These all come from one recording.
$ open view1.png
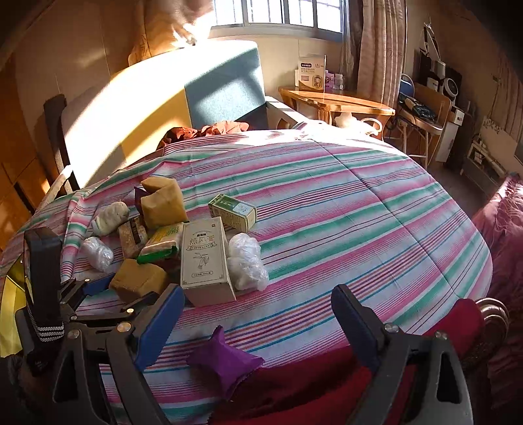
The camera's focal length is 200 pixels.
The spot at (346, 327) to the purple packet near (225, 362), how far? I'd say 12.1 cm.
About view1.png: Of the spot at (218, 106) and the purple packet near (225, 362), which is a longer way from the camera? That's the spot at (218, 106).
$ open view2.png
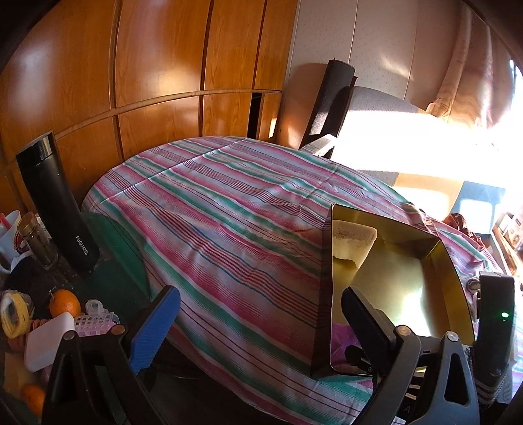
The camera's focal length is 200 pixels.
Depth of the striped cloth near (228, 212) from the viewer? 36.0 cm or so.
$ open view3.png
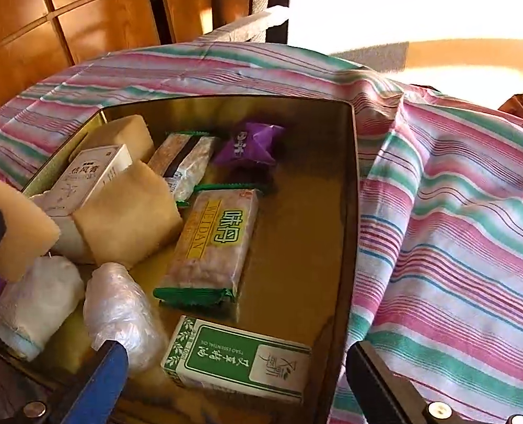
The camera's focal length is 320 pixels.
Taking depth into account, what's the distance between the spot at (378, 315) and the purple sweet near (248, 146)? Just about 17.2 cm.
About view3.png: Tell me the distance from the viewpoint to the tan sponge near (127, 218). Roughly 19.1 cm from the viewpoint.
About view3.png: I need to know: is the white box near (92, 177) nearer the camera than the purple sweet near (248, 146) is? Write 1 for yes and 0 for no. 1
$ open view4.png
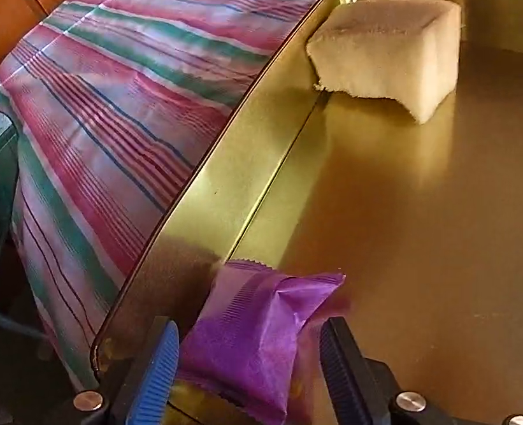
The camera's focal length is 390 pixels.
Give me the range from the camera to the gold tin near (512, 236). 15.1 cm or so.
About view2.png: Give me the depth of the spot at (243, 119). I'd say 100.5 cm.
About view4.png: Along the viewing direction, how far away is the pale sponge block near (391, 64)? 18.3 cm.
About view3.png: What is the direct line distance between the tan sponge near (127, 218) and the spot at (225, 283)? About 7.5 cm apart.
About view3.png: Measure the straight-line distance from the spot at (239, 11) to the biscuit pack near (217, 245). That's roughly 136.2 cm.
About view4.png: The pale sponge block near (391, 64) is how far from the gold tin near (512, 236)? Looks like 10.3 cm.
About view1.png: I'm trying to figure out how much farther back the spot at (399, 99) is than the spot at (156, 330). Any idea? 96.2 cm.
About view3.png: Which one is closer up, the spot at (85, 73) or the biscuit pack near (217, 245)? Pretty sure it's the biscuit pack near (217, 245).
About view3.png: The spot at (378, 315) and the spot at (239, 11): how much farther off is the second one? Something like 102.0 cm.
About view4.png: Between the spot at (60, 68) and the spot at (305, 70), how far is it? Roughly 32.2 cm in a straight line.
